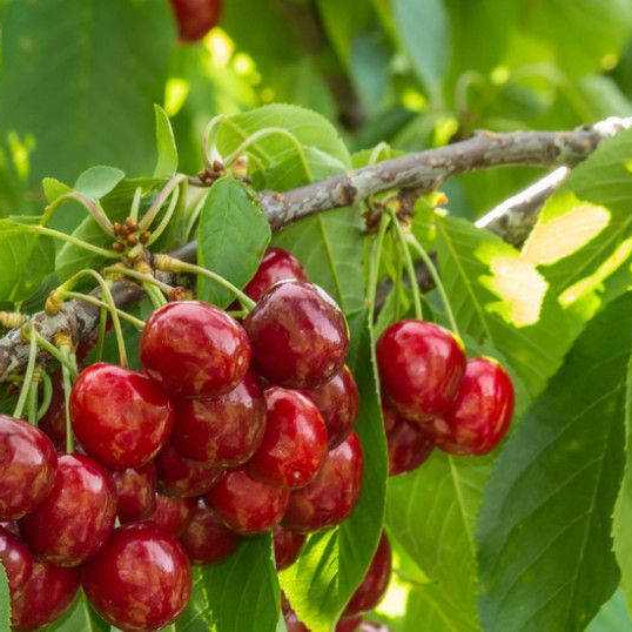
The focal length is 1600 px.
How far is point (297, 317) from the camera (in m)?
0.350
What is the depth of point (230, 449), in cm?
34.6
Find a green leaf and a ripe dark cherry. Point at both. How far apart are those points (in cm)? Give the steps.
Green leaf: at (559, 490), depth ≈ 41.4 cm
Ripe dark cherry: at (72, 513), depth ≈ 34.0 cm
Difference in the image plane ≈ 12.2 cm
Depth difference = 41.4 − 34.0 = 7.4 cm
Distance = √(difference in the image plane² + depth difference²) = √(12.2² + 7.4²) = 14.3 cm
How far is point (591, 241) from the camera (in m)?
0.428
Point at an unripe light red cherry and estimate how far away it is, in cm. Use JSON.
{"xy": [120, 415], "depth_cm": 34.0}
